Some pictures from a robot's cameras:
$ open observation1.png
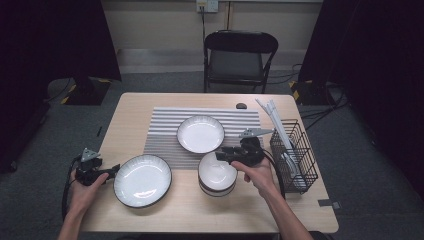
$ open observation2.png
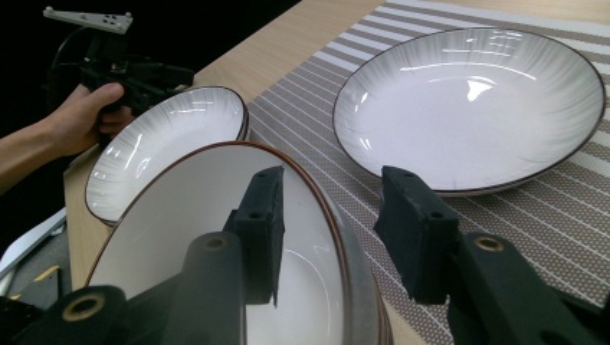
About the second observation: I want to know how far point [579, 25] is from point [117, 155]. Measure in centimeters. 48.2 centimetres
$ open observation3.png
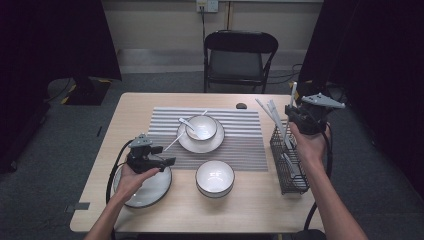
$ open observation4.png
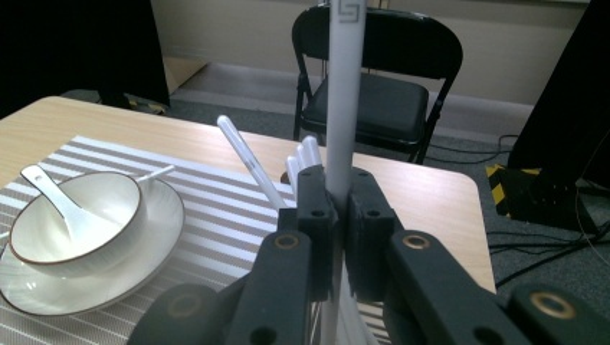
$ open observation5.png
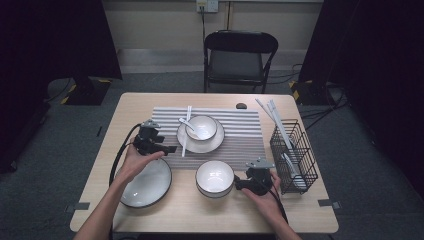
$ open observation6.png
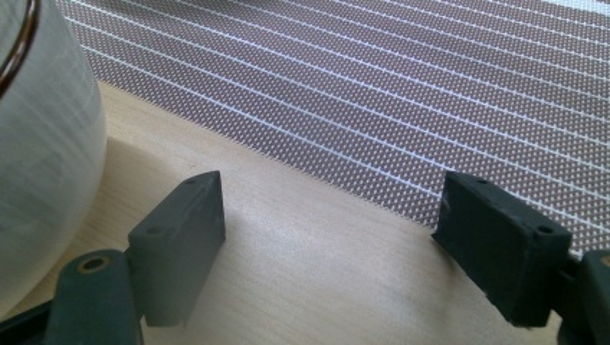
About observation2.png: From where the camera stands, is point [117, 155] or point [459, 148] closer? point [459, 148]
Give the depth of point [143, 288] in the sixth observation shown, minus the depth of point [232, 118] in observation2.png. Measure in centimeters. -26.9 centimetres
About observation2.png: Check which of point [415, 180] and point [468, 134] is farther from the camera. point [468, 134]
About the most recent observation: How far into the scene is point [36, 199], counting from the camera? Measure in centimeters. 6.2 centimetres
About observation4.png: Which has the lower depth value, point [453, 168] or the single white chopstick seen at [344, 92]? the single white chopstick seen at [344, 92]
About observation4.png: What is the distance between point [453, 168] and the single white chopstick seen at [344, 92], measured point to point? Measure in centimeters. 157.6 centimetres
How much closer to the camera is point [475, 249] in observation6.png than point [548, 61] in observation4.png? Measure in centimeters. 123.7 centimetres
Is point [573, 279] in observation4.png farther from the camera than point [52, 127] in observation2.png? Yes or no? yes
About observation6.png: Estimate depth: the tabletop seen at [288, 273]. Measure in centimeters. 9.9 centimetres
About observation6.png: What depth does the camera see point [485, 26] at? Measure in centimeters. 15.7 centimetres
